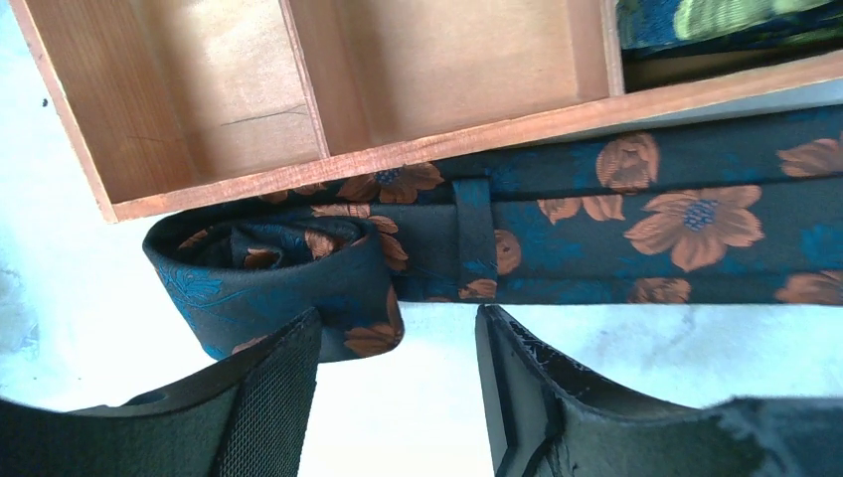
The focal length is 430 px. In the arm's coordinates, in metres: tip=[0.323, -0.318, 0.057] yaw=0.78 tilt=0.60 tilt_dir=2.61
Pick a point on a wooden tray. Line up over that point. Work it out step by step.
Wooden tray: pixel (230, 99)
Spot straight below the gripper: (420, 286)
Error right in the image ≈ -0.081 m
Error up in the image ≈ 0.073 m
Image right, in the arm's axes = (cos(yaw), sin(yaw)) = (cos(0.78), sin(0.78)) = (0.711, 0.703)
Image up, in the arm's axes = (-sin(yaw), cos(yaw)) = (-0.703, 0.711)
Move = error right × image right + error up × image up = -0.081 × (0.711, 0.703) + 0.073 × (-0.703, 0.711) = (-0.109, -0.005) m
New position = tip + move = (0.323, -0.318) + (-0.109, -0.005) = (0.214, -0.323) m
Length of the move = √((-0.109)² + (-0.005)²) = 0.109 m
Lined up before the move (within 0.02 m)? 0.109 ≥ 0.02, so no
